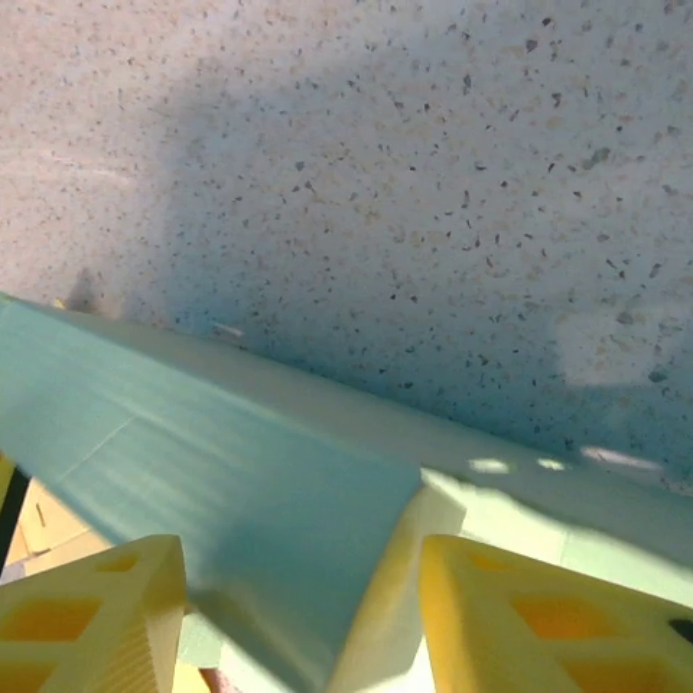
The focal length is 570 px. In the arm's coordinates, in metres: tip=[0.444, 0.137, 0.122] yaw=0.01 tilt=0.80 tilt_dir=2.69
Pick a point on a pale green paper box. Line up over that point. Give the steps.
Pale green paper box: pixel (191, 449)
Spot straight below the gripper: (325, 548)
Gap right in the image ≈ -0.037 m
Gap up in the image ≈ 0.010 m
Image right, in the arm's axes = (cos(yaw), sin(yaw)) = (cos(0.01), sin(0.01)) = (1.000, 0.010)
Image up, in the arm's axes = (-sin(yaw), cos(yaw)) = (-0.010, 1.000)
Move = gap right × image right + gap up × image up = -0.037 × (1.000, 0.010) + 0.010 × (-0.010, 1.000) = (-0.037, 0.010) m
Goal = tip + move = (0.444, 0.137) + (-0.037, 0.010) = (0.407, 0.147) m
Distance to move = √((-0.037)² + 0.010²) = 0.038 m
Already lined up (within 0.02 m)? 0.038 ≥ 0.02, so no
